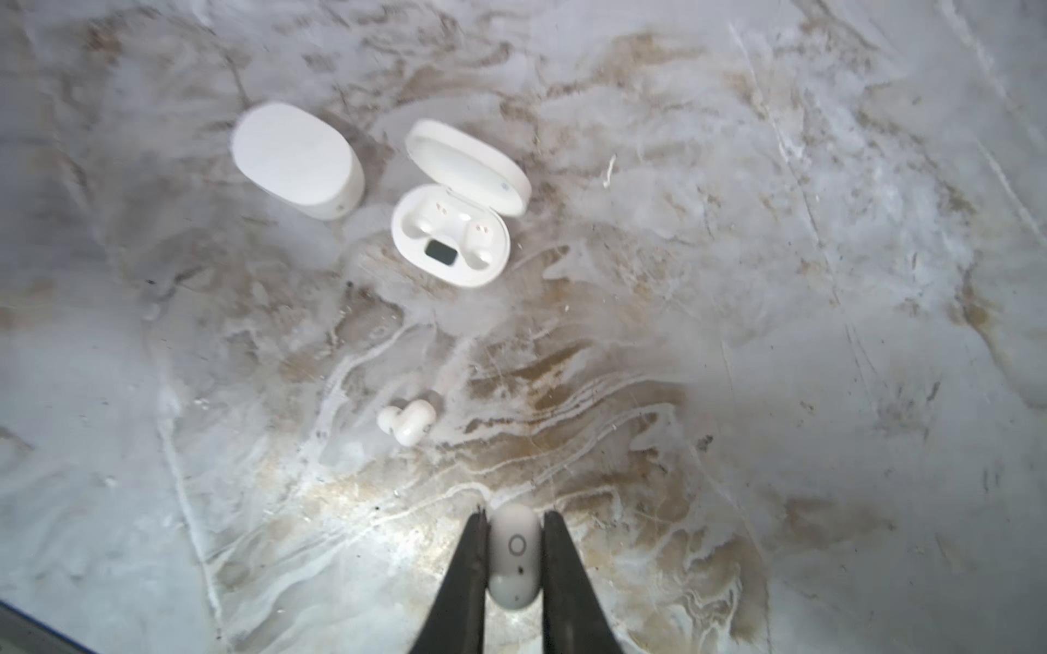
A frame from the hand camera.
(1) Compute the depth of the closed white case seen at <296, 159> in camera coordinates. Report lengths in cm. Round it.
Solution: The camera is 17 centimetres from the closed white case seen at <296, 159>.
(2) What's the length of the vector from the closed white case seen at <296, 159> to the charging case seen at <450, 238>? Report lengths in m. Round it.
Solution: roughly 0.08 metres
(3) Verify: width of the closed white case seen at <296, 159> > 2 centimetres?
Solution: Yes.
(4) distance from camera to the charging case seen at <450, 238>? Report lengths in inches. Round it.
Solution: The charging case seen at <450, 238> sits about 7 inches away.
